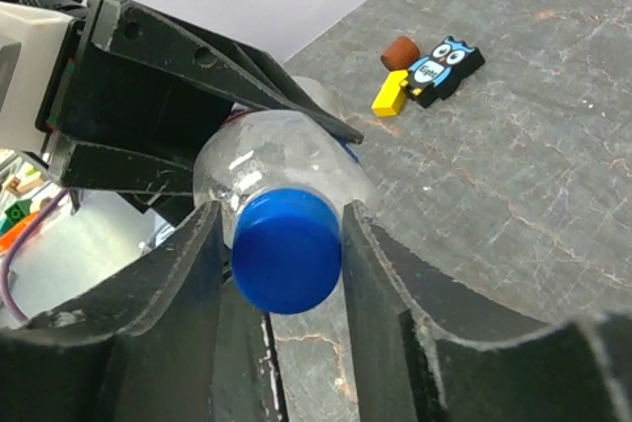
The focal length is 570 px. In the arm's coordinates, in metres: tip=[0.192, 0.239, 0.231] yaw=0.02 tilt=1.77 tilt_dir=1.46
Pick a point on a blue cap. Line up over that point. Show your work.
Blue cap: pixel (288, 226)
Going straight down, the gripper lands at: (281, 209)
Error right in the picture ≈ 0.002 m
Error up in the picture ≈ -0.005 m
Picture right, in the arm's axes = (cos(yaw), sin(yaw)) = (cos(0.02), sin(0.02)) = (1.000, 0.020)
Picture up, in the arm's axes = (-sin(yaw), cos(yaw)) = (-0.020, 1.000)
Move = error right · picture right + error up · picture up = 0.002 · (1.000, 0.020) + (-0.005) · (-0.020, 1.000) = (0.002, -0.005) m
Target = tip + move = (0.192, 0.239) + (0.002, -0.005) = (0.194, 0.234) m
Length of the move = √(0.002² + (-0.005)²) = 0.005 m
Lined up before moving (within 0.02 m)? 0.005 < 0.02, so yes
